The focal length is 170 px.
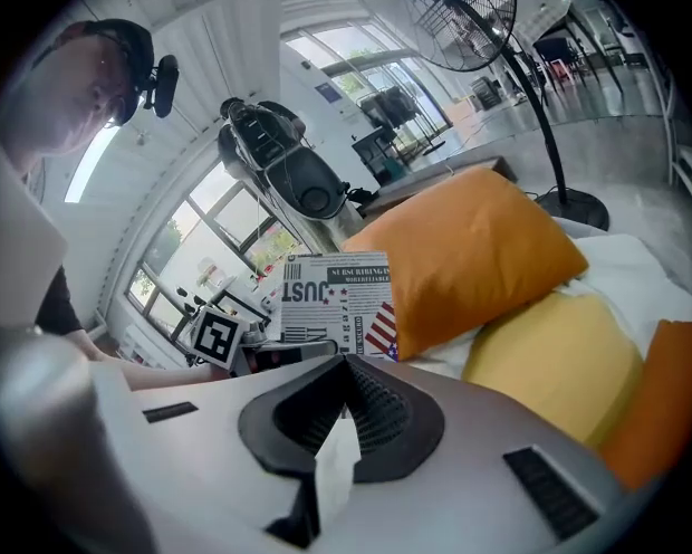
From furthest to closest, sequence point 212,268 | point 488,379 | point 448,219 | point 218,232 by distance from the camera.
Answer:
point 218,232 → point 212,268 → point 448,219 → point 488,379

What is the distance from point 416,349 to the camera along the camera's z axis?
30.9 cm

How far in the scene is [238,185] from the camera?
2414mm

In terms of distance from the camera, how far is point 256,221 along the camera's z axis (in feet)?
8.768

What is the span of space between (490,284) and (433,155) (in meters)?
2.065

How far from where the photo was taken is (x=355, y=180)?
214.0 cm

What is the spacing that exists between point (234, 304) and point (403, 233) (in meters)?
2.774

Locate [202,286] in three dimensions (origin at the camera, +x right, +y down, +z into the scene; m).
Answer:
(-1.834, 0.132, 1.783)

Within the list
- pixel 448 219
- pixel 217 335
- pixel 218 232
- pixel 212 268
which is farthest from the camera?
pixel 218 232

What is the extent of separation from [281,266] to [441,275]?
224.5cm

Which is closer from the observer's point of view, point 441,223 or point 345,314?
point 345,314

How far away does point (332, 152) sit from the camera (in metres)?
1.973

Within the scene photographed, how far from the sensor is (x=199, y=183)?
2.178m

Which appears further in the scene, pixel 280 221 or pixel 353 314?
pixel 280 221

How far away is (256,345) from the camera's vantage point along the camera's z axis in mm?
198

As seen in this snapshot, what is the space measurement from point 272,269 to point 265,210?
1226mm

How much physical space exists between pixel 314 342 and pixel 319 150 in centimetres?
250.0

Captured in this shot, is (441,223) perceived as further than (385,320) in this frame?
Yes

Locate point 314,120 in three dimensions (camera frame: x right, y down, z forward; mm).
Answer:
(-535, -2615, 2168)

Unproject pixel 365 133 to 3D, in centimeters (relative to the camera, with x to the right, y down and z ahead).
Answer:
(34.7, -255.0, 243.9)

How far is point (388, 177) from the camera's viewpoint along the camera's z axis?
7.776 feet

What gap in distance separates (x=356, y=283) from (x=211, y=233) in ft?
10.901

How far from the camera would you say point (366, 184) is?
2.195 meters
